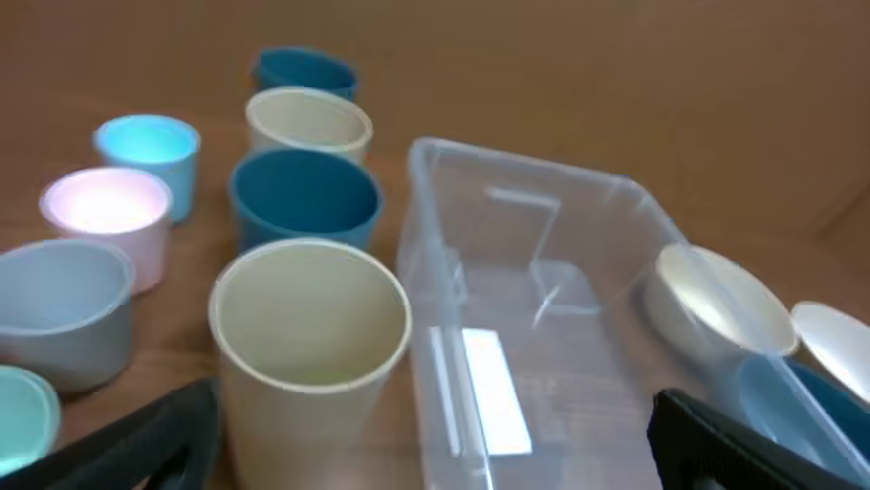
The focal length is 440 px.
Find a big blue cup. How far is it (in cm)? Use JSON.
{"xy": [291, 67], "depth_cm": 43.1}
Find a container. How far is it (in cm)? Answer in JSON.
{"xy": [536, 237], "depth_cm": 51.2}
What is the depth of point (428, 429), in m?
0.346
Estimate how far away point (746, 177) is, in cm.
77.3
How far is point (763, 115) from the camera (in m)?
0.695
